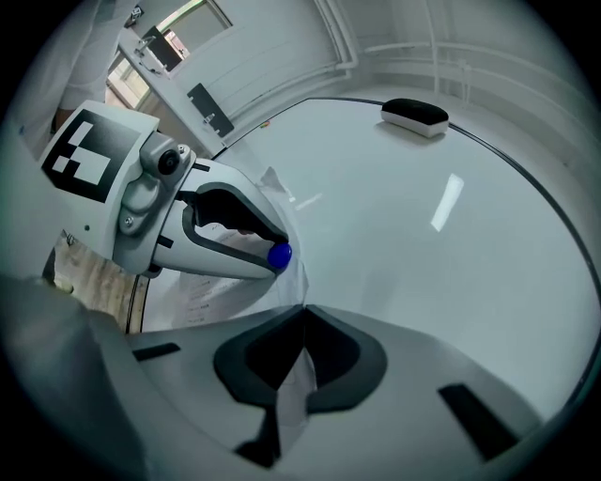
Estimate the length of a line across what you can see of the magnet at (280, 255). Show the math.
Physical size ≈ 2.2 cm
Opposite edges: (269, 249), (289, 260)
Apparent size = sqrt((289 - 269)^2 + (260 - 249)^2) = 23 px
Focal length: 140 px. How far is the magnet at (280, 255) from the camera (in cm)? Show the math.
Distance = focal length * physical size / apparent size = 140 * 2.2 / 23 = 13.4 cm
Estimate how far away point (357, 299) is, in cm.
9.9
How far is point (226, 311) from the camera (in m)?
0.144
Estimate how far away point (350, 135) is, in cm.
21.3
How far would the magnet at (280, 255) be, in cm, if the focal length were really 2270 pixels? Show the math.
Distance = focal length * physical size / apparent size = 2270 * 2.2 / 23 = 217.1 cm
